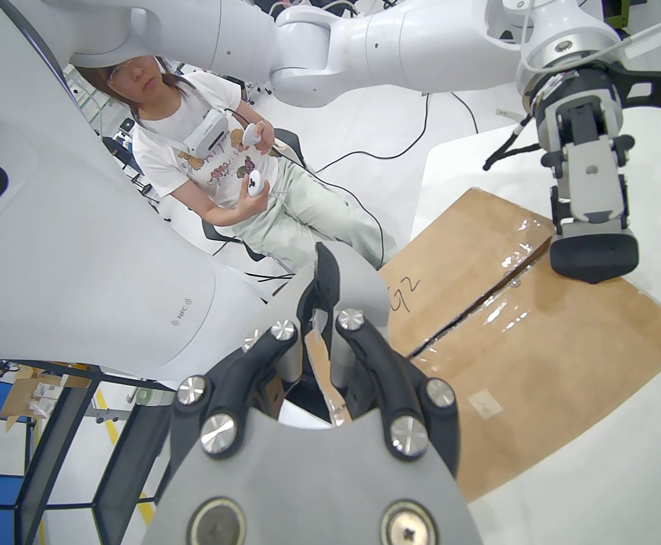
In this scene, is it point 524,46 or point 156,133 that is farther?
point 156,133

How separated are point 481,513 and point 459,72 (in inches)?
19.80

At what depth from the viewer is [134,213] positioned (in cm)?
27.0

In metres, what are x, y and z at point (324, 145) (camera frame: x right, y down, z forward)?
(-0.060, -1.045, 1.983)

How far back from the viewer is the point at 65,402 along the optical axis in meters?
0.892

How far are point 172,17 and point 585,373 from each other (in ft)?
1.764

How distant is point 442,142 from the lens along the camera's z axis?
1322 mm

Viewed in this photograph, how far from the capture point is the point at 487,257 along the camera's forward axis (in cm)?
25.9

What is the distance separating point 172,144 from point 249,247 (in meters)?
0.443

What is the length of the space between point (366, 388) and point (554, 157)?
186 mm

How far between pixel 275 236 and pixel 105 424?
244.5 centimetres

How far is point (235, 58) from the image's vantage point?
0.302 m

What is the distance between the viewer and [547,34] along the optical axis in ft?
0.543

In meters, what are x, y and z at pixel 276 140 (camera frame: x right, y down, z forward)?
(-0.234, -0.561, 1.022)

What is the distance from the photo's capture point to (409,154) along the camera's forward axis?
4.646 feet

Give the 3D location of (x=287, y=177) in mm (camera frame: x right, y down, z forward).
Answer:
(-167, -359, 921)

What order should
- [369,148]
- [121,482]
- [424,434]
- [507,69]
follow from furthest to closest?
[369,148] > [121,482] > [507,69] > [424,434]

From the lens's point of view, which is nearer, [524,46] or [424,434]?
[424,434]

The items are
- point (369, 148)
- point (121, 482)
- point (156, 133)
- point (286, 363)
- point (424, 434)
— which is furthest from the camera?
point (369, 148)

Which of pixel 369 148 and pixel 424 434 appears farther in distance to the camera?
pixel 369 148

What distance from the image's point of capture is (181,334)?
0.339 meters

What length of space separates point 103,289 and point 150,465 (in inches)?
48.98

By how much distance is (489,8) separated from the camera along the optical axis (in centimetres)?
20.1
